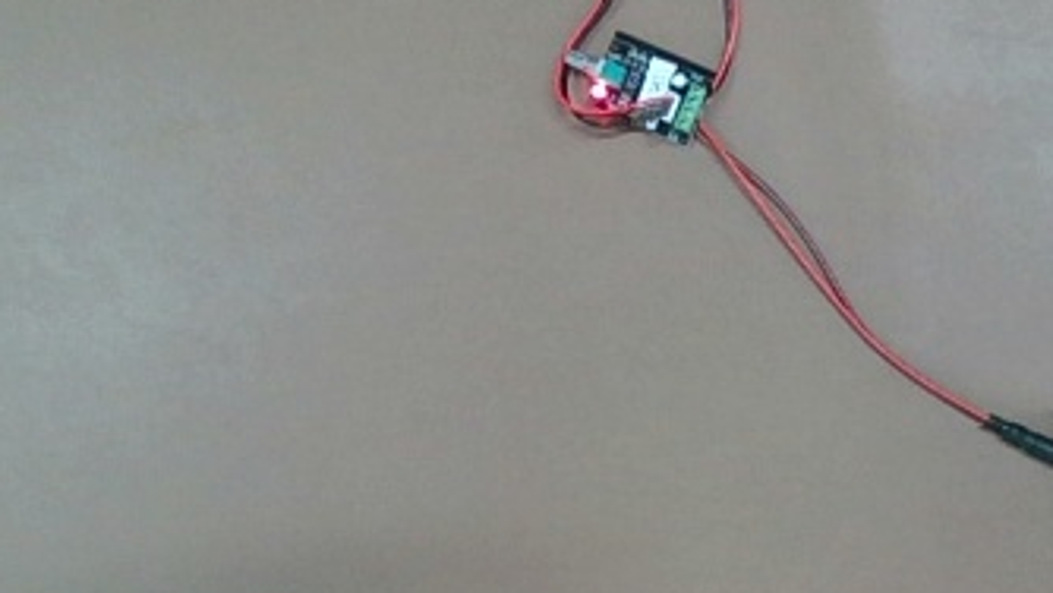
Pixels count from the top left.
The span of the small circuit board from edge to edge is 4.9 cm.
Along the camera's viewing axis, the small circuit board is 54.2 cm out.
